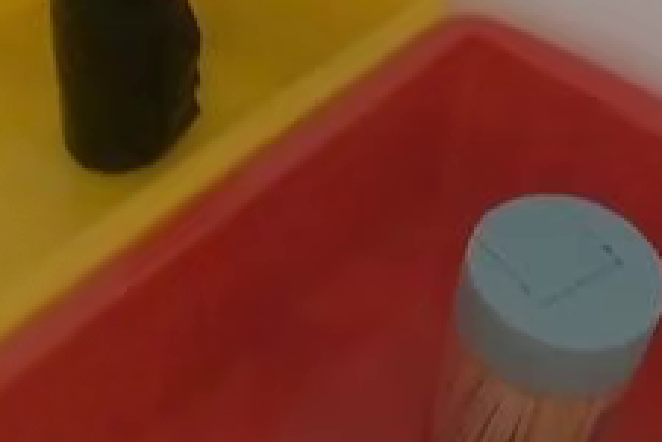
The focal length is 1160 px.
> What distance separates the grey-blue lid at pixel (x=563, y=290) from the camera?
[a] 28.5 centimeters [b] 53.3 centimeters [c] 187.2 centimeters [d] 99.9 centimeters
a
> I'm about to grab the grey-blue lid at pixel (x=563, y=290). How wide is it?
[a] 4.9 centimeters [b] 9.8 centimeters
a
